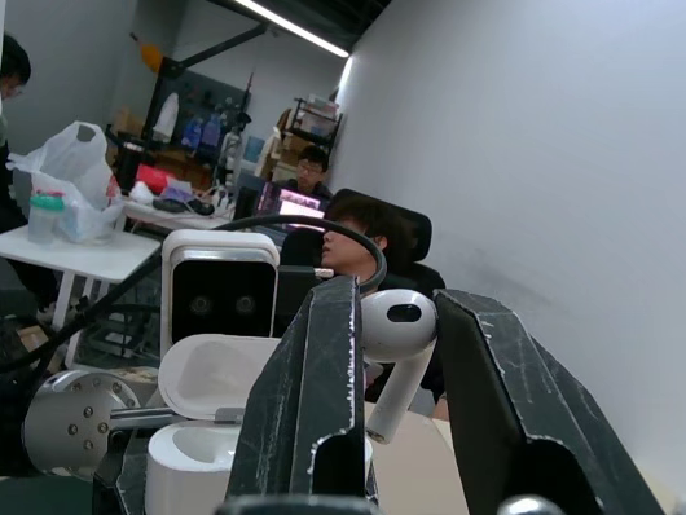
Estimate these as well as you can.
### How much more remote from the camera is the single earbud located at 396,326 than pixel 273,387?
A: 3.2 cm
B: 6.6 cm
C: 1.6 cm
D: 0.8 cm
A

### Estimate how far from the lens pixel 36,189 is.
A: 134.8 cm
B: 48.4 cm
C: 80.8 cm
A

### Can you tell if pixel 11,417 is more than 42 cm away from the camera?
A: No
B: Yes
A

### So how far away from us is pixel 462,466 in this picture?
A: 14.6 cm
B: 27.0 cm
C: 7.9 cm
C

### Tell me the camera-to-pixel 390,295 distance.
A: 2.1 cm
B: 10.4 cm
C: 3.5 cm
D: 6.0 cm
B

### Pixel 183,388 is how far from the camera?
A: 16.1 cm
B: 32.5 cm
A

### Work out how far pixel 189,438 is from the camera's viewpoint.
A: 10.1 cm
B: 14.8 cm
B

